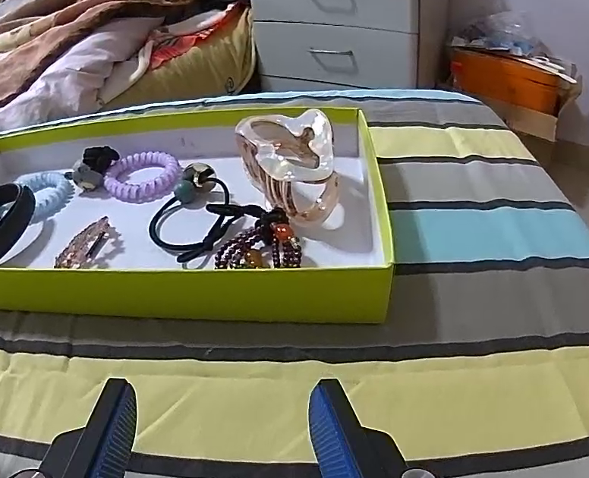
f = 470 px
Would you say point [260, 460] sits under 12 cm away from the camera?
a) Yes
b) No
b

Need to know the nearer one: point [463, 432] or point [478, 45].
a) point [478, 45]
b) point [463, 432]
b

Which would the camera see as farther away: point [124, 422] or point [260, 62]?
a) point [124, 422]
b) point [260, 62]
b

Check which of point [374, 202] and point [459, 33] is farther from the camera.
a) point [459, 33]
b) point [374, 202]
a

